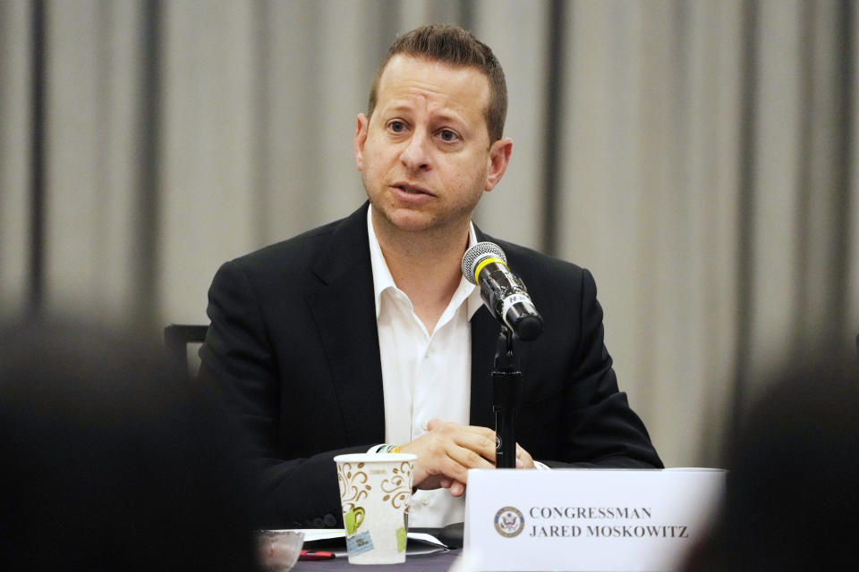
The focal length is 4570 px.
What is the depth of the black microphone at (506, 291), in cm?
479.4
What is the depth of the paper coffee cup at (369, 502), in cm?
462.4
